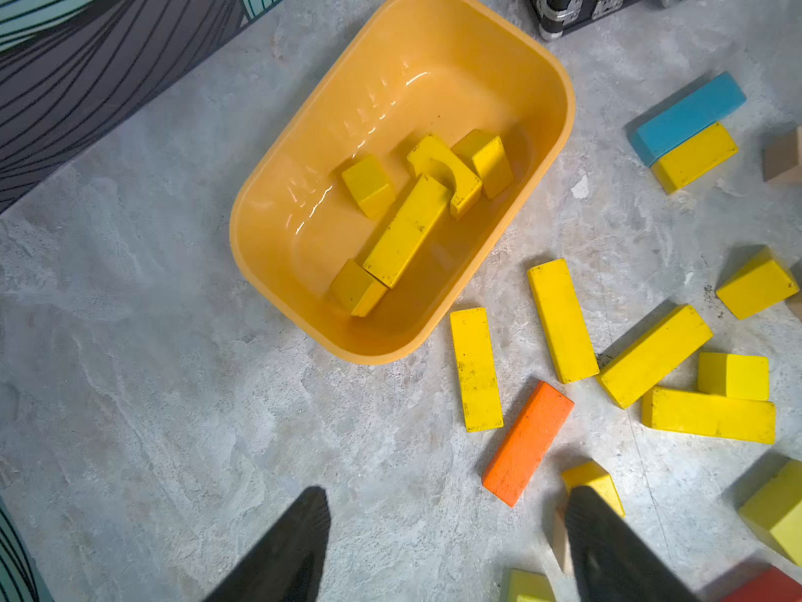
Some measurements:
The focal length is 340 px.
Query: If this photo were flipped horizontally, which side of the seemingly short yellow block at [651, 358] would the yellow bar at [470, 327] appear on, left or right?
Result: right
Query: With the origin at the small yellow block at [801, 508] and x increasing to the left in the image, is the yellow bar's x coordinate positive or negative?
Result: positive
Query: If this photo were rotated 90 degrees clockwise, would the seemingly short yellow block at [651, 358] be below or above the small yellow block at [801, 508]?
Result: above
